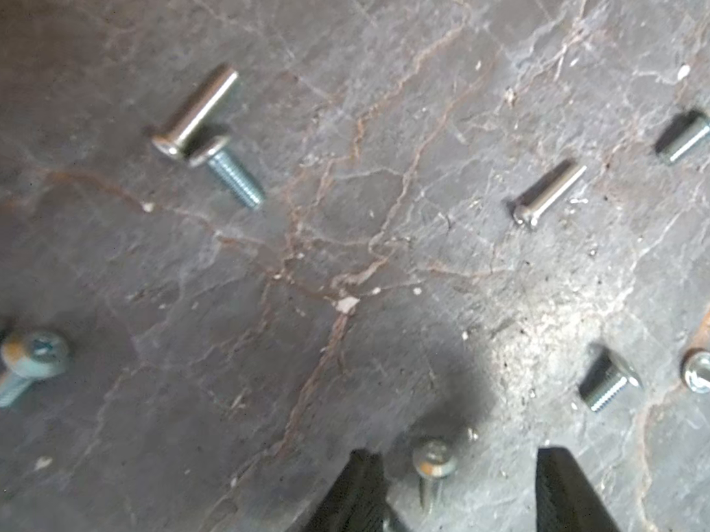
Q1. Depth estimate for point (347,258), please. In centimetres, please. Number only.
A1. 10.8

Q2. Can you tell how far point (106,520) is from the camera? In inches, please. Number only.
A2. 4.6

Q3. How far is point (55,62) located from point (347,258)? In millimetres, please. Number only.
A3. 70

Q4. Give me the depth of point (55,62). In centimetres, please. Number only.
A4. 10.3

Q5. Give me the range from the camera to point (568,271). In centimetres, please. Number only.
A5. 10.8

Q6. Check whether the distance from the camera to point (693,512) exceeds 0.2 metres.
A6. nope

